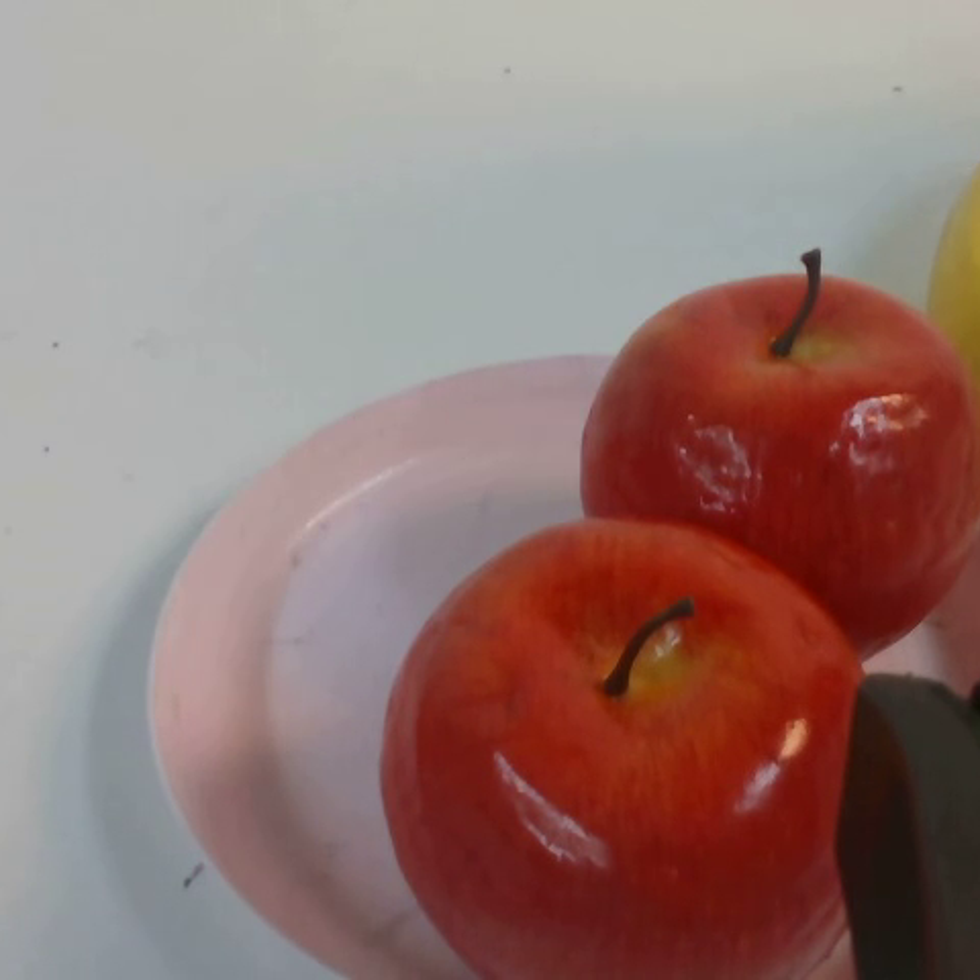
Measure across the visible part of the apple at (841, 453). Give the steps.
Physical size ≈ 7.5 cm
Opposite edges: (627, 343), (978, 525)
Size in pixels = sqrt((978 - 627)^2 + (525 - 343)^2) = 395 px
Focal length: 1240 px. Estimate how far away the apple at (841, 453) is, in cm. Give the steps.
Distance = focal length * physical size / size in pixels = 1240 * 7.5 / 395 = 23.5 cm
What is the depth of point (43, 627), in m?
0.295
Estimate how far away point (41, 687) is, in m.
0.282
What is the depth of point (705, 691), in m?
0.175
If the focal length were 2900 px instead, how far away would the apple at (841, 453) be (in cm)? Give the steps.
Distance = focal length * physical size / size in pixels = 2900 * 7.5 / 395 = 55.1 cm
